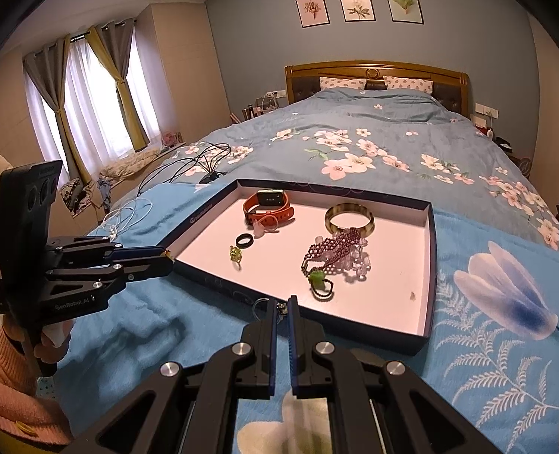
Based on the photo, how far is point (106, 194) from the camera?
166.4 cm

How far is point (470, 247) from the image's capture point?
20.4cm

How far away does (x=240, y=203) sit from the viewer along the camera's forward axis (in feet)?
1.202

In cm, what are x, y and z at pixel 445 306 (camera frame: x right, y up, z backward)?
(15.3, -6.9, -16.0)

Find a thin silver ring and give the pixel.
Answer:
[260, 308]

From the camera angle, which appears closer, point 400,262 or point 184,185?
point 400,262

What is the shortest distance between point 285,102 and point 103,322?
262.9 cm

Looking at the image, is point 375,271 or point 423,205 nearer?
point 375,271

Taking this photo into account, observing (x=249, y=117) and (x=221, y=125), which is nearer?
(x=249, y=117)

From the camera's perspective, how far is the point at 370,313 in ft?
0.576

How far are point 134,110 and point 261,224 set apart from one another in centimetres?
262.3

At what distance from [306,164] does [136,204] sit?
1.411 feet

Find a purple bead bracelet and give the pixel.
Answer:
(335,252)

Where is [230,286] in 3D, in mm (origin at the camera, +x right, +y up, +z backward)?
(-44, -52, -195)

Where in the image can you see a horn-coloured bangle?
[349, 218]

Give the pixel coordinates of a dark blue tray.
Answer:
[432, 274]

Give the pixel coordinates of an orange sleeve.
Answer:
(3, 363)

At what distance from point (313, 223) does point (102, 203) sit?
2.151 m

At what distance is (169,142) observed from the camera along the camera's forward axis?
7.618 feet

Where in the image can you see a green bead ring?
(236, 254)

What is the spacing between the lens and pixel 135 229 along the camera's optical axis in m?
0.366

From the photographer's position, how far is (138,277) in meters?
0.153

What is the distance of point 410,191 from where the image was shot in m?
0.441
